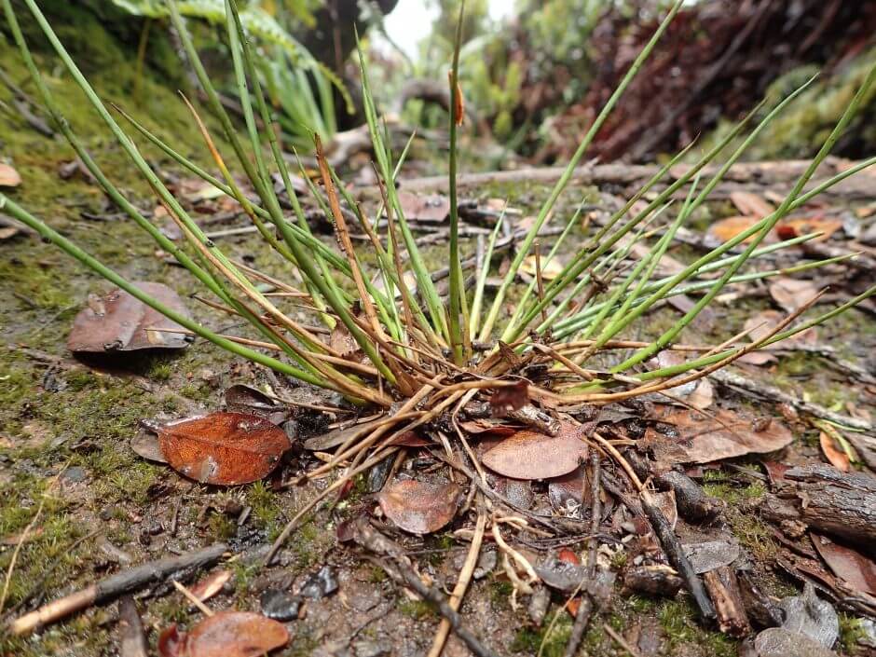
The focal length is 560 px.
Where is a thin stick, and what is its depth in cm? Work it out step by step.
Pixel: (116, 588)
Endpoints: (9, 627), (225, 545)
Span in pixels = √((225 - 9)² + (627 - 545)²) = 231 px
True span ≈ 6.8 cm
Depth = focal length × true span / span in pixels = 560 × 6.8 / 231 = 16.5 cm
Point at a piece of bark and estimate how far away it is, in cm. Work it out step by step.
Pixel: (727, 601)
Endpoints: (715, 568), (740, 636)
Span in pixels = √((740 - 715)² + (636 - 568)²) = 72 px
True span ≈ 2.2 cm
Depth = focal length × true span / span in pixels = 560 × 2.2 / 72 = 17.1 cm
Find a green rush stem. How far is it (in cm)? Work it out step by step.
Pixel: (392, 198)
Endpoints: (356, 39), (445, 338)
Span in pixels = √((445 - 356)² + (338 - 39)²) = 312 px
True span ≈ 13.0 cm
Depth = focal length × true span / span in pixels = 560 × 13.0 / 312 = 23.3 cm
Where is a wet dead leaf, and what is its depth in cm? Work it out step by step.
Pixel: (722, 434)
Endpoints: (648, 429), (793, 438)
Span in pixels = √((793 - 648)² + (438 - 429)²) = 145 px
True span ≈ 6.1 cm
Depth = focal length × true span / span in pixels = 560 × 6.1 / 145 = 23.6 cm
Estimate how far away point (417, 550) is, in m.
0.180
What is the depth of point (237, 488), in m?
0.194
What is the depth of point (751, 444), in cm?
23.2
